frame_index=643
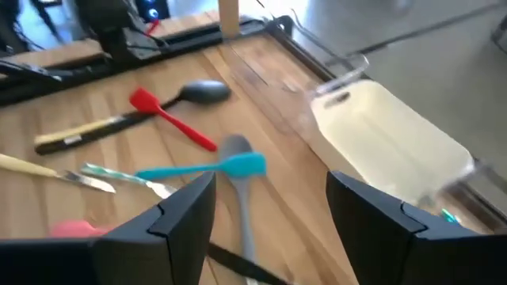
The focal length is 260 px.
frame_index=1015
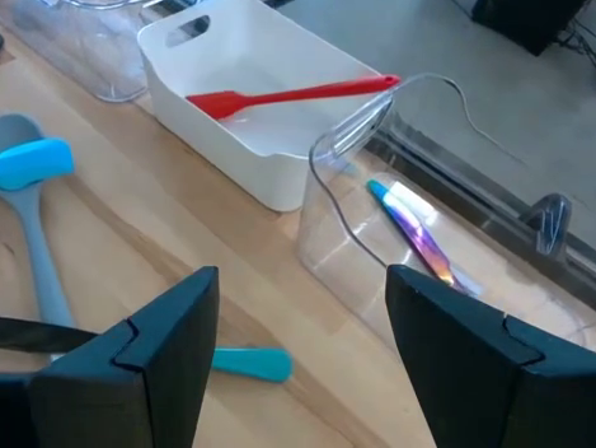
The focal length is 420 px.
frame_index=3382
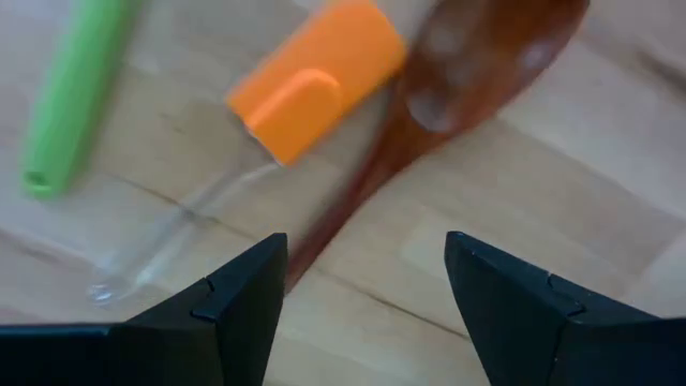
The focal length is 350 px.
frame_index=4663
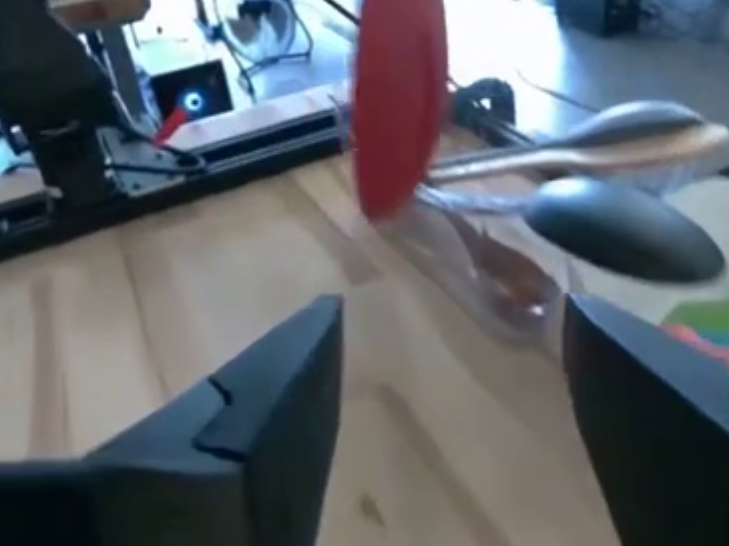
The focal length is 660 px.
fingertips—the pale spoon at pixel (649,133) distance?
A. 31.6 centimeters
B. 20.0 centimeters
A. 31.6 centimeters
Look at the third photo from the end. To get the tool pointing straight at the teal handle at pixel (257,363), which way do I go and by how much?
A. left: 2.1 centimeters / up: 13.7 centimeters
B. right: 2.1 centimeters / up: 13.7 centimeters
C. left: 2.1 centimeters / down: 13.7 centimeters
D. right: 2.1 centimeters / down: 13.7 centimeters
C. left: 2.1 centimeters / down: 13.7 centimeters
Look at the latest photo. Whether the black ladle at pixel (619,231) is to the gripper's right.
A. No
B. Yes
B. Yes
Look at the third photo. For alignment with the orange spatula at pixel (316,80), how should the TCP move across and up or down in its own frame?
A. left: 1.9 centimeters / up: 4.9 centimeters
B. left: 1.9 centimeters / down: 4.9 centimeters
A. left: 1.9 centimeters / up: 4.9 centimeters
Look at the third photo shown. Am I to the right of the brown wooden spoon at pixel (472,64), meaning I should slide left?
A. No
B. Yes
A. No
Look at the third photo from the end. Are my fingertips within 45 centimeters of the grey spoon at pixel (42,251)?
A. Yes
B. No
A. Yes
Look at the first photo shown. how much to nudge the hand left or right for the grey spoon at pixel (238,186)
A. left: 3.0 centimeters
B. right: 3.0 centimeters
A. left: 3.0 centimeters
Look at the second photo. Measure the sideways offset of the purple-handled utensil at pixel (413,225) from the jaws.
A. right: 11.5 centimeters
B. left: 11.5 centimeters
A. right: 11.5 centimeters
